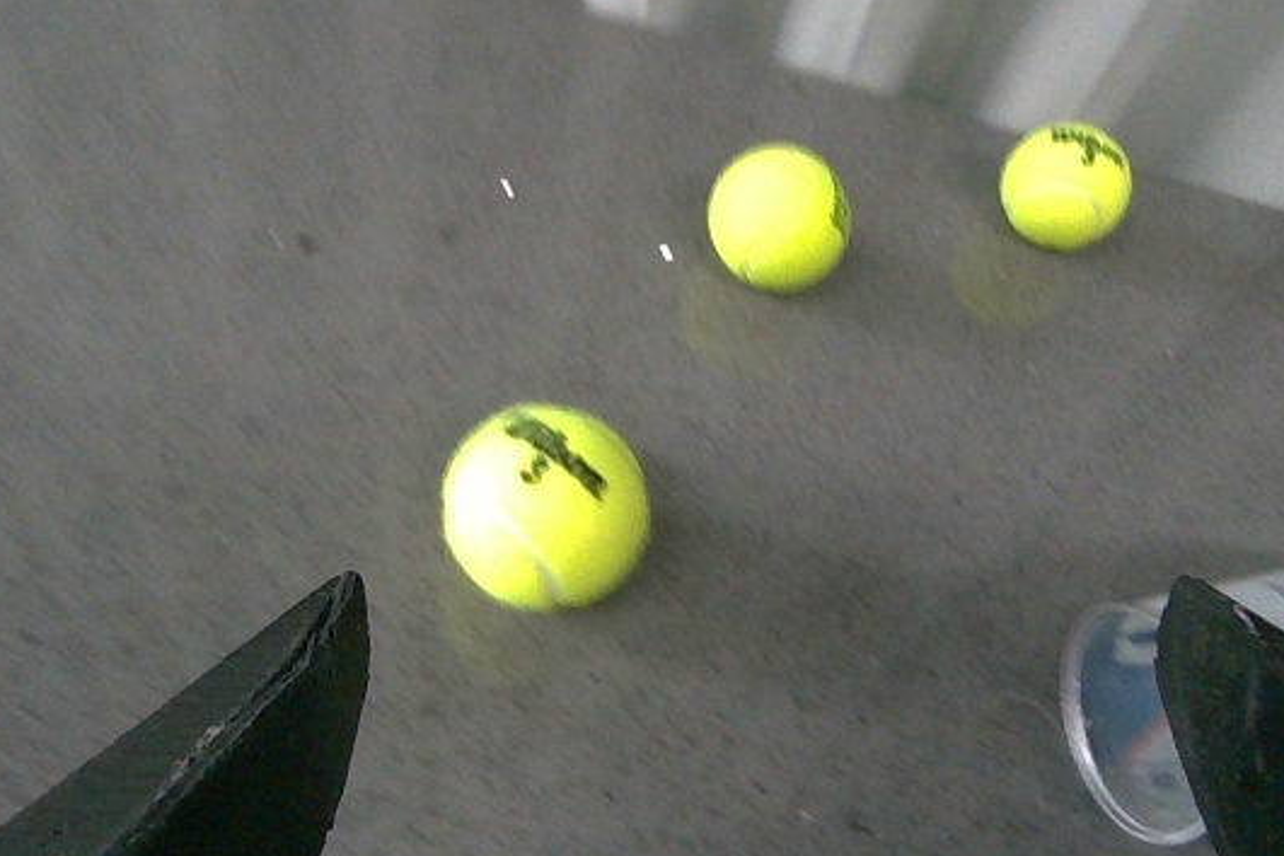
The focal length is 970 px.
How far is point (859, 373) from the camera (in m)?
0.455
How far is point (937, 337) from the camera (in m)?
0.486
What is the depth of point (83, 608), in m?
0.306
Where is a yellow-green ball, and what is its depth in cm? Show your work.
Pixel: (547, 509)
Edge pixels: (443, 507), (649, 507)
Size in pixels = 649 - 443 = 206 px
Physical size ≈ 6.7 cm
Distance = focal length × physical size / size in pixels = 970 × 6.7 / 206 = 31.5 cm
